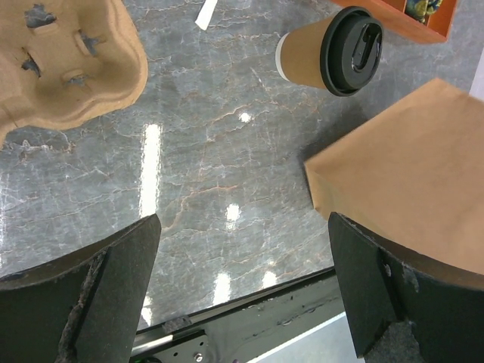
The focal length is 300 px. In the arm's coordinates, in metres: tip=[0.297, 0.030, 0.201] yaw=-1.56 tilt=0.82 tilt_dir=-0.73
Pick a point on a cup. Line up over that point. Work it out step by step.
Cup: at (331, 54)
Spot straight below the gripper: (133, 154)
Error right in the image: about 0.182 m
Error up in the image: about 0.095 m
Image right, in the arm's axes = (cos(yaw), sin(yaw)) = (cos(-1.56), sin(-1.56)) = (0.011, -1.000)
Image up, in the arm's axes = (-sin(yaw), cos(yaw)) = (1.000, 0.011)
Move = error right * image right + error up * image up = 0.182 * (0.011, -1.000) + 0.095 * (1.000, 0.011) = (0.097, -0.181) m
Target = tip + move = (0.297, 0.030) + (0.097, -0.181) = (0.394, -0.151) m
Distance to move = sqrt(0.097^2 + (-0.181)^2) = 0.205 m
Lined up before the move (within 0.02 m)? 0.205 >= 0.02, so no
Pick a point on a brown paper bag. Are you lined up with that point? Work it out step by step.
Brown paper bag: at (404, 174)
Spot straight below the gripper: (133, 154)
Error right in the image: about 0.279 m
Error up in the image: about -0.038 m
Image right, in the arm's axes = (cos(yaw), sin(yaw)) = (cos(-1.56), sin(-1.56)) = (0.011, -1.000)
Image up, in the arm's axes = (-sin(yaw), cos(yaw)) = (1.000, 0.011)
Move = error right * image right + error up * image up = 0.279 * (0.011, -1.000) + (-0.038) * (1.000, 0.011) = (-0.035, -0.279) m
Target = tip + move = (0.297, 0.030) + (-0.035, -0.279) = (0.262, -0.249) m
Distance to move = sqrt((-0.035)^2 + (-0.279)^2) = 0.281 m
Lined up (within 0.02 m)? 0.281 >= 0.02, so no
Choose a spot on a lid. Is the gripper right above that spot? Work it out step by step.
Lid: at (353, 37)
Spot straight below the gripper: (133, 154)
Error right in the image: about 0.200 m
Error up in the image: about 0.112 m
Image right, in the arm's axes = (cos(yaw), sin(yaw)) = (cos(-1.56), sin(-1.56)) = (0.011, -1.000)
Image up, in the arm's axes = (-sin(yaw), cos(yaw)) = (1.000, 0.011)
Move = error right * image right + error up * image up = 0.200 * (0.011, -1.000) + 0.112 * (1.000, 0.011) = (0.114, -0.199) m
Target = tip + move = (0.297, 0.030) + (0.114, -0.199) = (0.411, -0.169) m
Distance to move = sqrt(0.114^2 + (-0.199)^2) = 0.229 m
Lined up (within 0.02 m)? 0.229 >= 0.02, so no
